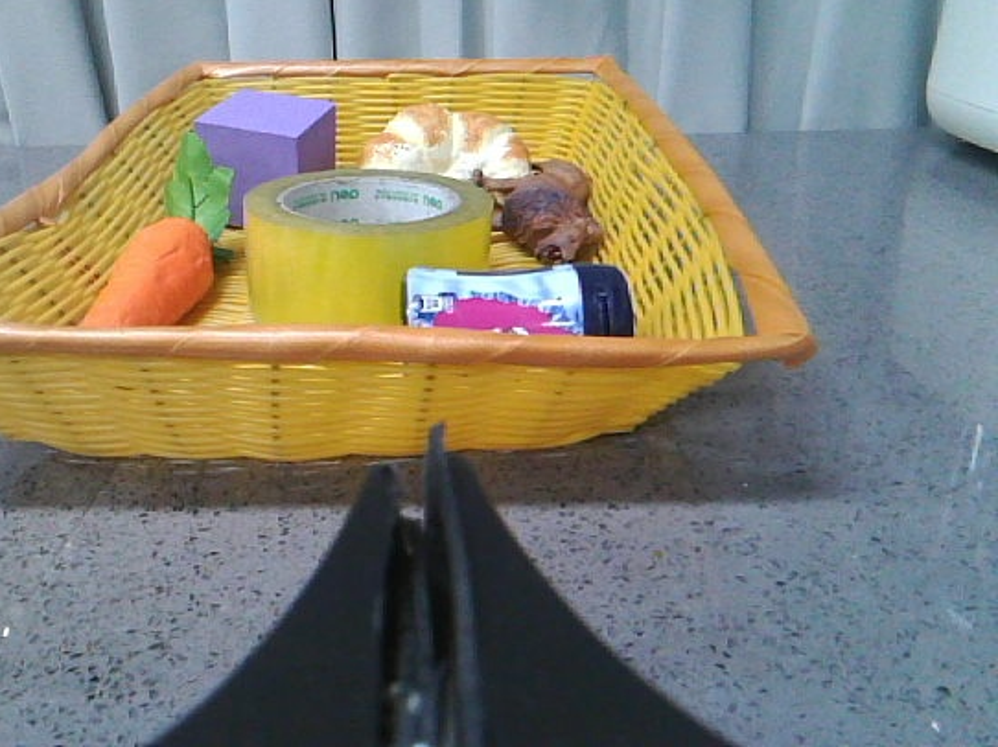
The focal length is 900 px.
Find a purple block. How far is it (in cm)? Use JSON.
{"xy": [267, 135], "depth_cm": 47.6}
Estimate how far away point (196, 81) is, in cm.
58.5
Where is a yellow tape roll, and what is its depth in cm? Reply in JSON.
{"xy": [332, 236], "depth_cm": 35.4}
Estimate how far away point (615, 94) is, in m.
0.531
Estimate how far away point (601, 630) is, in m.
0.237
